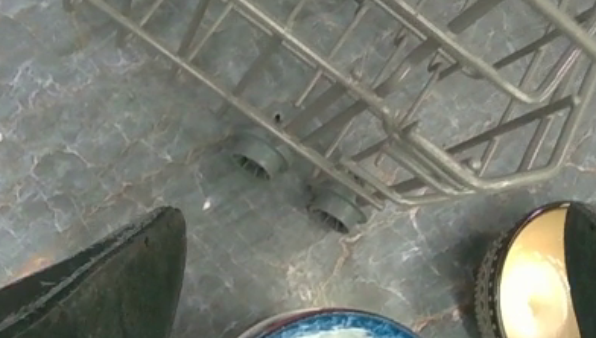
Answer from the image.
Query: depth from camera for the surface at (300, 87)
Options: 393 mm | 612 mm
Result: 393 mm
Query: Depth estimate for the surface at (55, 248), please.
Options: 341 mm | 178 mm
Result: 341 mm
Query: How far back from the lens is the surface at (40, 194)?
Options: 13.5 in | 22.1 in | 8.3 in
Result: 13.5 in
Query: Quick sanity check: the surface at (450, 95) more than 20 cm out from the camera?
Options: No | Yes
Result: Yes
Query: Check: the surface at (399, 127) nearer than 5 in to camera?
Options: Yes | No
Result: No
